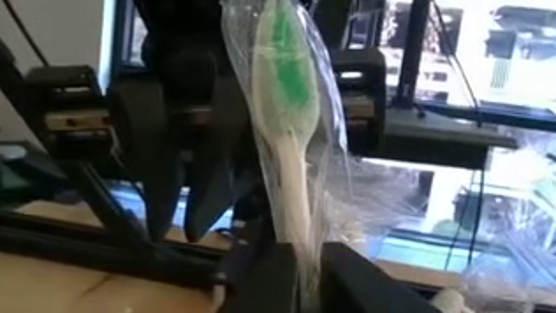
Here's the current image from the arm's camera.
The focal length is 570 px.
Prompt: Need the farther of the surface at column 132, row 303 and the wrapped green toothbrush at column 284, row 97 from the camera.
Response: surface at column 132, row 303

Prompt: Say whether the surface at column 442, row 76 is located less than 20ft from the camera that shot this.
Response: yes

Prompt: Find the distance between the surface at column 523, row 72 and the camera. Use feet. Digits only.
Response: 10.4

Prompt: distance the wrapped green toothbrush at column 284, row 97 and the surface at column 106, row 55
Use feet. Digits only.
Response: 10.5

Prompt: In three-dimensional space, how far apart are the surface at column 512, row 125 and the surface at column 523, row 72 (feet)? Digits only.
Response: 1.0

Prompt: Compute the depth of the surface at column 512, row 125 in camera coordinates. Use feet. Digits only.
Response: 10.5

